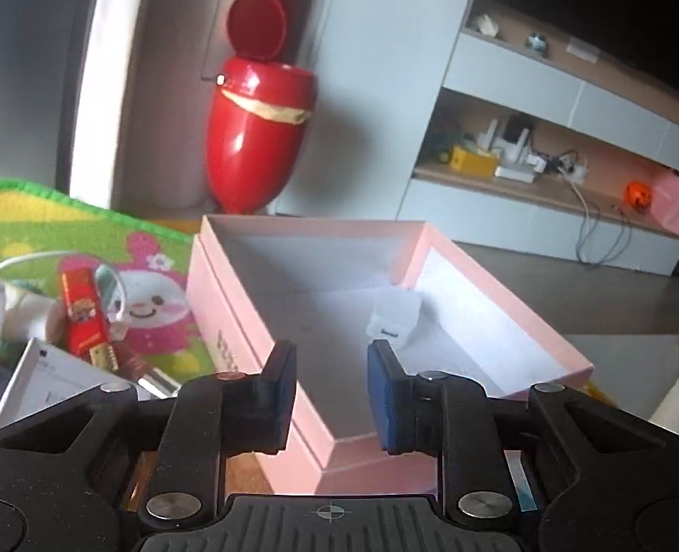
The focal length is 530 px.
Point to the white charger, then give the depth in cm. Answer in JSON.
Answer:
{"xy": [394, 317], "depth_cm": 39.3}

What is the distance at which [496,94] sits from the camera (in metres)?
1.711

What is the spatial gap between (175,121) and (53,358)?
1206mm

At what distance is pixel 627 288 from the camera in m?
2.165

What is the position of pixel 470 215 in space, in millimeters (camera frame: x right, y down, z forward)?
(498, -222, 1949)

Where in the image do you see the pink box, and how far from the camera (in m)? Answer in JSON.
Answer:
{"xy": [227, 324], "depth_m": 0.288}

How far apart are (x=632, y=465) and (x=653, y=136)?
7.903 ft

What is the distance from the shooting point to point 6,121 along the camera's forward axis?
98.9 centimetres

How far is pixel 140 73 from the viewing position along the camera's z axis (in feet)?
3.976

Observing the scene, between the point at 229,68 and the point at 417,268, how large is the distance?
90.5 cm

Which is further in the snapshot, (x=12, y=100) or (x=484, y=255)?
(x=484, y=255)

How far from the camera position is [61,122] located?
1.030 metres

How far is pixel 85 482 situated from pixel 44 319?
8.52 inches

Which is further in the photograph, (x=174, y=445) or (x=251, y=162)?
(x=251, y=162)

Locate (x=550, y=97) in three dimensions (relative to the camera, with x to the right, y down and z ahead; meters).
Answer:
(0.787, -0.647, 1.767)

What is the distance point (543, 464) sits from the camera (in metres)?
0.085

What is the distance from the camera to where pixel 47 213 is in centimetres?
38.7

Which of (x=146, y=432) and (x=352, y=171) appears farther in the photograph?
(x=352, y=171)

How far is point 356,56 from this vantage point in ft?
5.039
